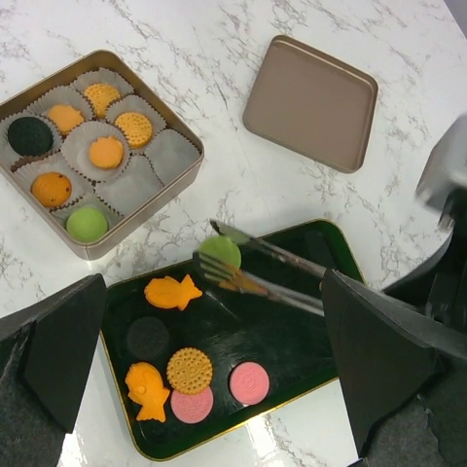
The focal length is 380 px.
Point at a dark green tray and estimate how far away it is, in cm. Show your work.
Location: (236, 328)
Endpoints: (190, 262), (242, 423)
Apparent span = sqrt((242 - 190)^2 + (423 - 262)^2) = 169 px
Real span: about 18.0 cm
Depth = focal length * real span / apparent span = 380 * 18.0 / 169 = 40.5 cm
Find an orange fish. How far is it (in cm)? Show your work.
Location: (165, 292)
Endpoints: (145, 295), (201, 290)
Apparent span = sqrt((201 - 145)^2 + (295 - 290)^2) = 56 px
Real span: about 6.3 cm
Depth = focal length * real span / apparent span = 380 * 6.3 / 56 = 42.8 cm
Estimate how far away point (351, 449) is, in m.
0.43
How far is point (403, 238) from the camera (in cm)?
53.4
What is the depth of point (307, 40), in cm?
60.9
